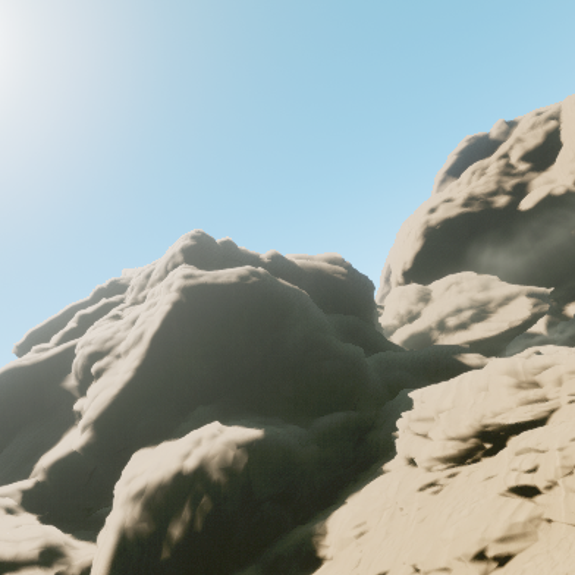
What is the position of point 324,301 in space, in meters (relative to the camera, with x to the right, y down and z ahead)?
(5.30, 2.22, 63.54)

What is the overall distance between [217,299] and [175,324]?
173 inches

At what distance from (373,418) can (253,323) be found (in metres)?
13.2

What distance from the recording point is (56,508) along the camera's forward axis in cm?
3155

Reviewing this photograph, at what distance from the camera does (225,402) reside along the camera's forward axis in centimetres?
3611

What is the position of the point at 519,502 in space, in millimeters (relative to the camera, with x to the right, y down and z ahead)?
(7820, 7271, 14738)

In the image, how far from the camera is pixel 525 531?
43.3 ft

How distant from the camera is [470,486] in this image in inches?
683

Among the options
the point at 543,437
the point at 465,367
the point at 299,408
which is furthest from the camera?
the point at 465,367

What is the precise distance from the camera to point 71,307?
2575 inches

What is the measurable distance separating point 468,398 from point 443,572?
35.7 feet

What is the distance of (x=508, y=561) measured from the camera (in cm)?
1258

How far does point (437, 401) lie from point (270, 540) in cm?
1109

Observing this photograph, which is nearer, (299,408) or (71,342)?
(299,408)

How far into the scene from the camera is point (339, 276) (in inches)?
2643

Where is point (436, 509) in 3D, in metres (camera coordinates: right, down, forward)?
(5.77, 8.64, 17.20)

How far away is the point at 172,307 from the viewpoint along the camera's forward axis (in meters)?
42.0

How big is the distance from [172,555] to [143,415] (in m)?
13.2

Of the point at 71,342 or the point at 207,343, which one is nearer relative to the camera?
the point at 207,343

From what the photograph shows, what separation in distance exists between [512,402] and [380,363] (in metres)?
26.3

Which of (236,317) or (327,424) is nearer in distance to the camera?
(327,424)

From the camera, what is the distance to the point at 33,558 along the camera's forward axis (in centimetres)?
2301

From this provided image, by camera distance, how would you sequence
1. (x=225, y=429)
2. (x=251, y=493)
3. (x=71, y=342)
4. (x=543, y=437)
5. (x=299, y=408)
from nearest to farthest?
(x=543, y=437), (x=251, y=493), (x=225, y=429), (x=299, y=408), (x=71, y=342)
